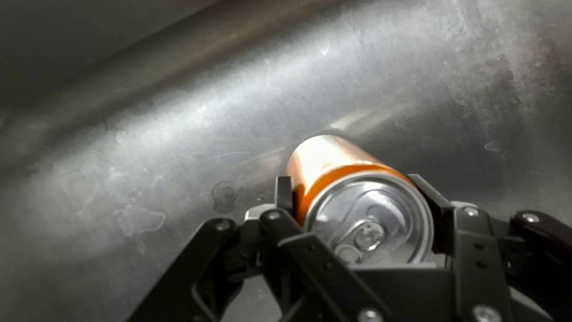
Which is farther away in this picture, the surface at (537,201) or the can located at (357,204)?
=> the surface at (537,201)
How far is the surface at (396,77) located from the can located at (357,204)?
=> about 12.9 cm
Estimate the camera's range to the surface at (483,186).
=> about 23.6 cm
